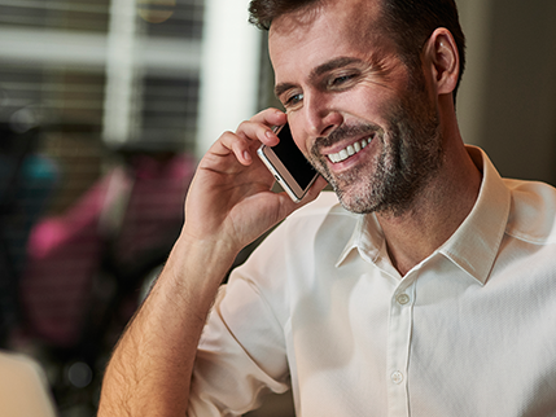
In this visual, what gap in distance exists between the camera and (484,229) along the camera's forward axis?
4.41 feet

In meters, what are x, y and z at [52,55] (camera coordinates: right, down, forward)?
(-0.90, -0.61, 3.85)

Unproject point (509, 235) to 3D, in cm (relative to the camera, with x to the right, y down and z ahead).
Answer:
(32, 4, 136)

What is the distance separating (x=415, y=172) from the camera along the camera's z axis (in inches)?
55.5

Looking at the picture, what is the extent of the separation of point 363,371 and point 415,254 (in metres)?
0.19

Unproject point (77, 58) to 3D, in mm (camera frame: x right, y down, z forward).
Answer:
(-817, -608, 3929)

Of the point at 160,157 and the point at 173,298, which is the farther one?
the point at 160,157

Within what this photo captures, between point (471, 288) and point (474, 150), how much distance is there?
27 cm

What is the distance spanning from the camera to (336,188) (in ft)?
4.69

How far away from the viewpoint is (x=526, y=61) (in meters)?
4.46

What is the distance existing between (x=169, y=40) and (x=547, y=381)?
3.23 metres

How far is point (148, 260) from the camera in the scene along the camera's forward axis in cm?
389

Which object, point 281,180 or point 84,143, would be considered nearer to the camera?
point 281,180

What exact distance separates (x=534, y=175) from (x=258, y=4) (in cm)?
334

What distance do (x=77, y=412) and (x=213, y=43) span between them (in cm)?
175

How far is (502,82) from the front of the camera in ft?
14.5

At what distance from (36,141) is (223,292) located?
2.20m

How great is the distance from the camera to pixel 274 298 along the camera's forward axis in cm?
152

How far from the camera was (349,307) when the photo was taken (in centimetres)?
143

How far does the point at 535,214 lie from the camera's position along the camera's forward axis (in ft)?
4.51

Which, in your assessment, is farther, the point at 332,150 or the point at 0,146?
the point at 0,146
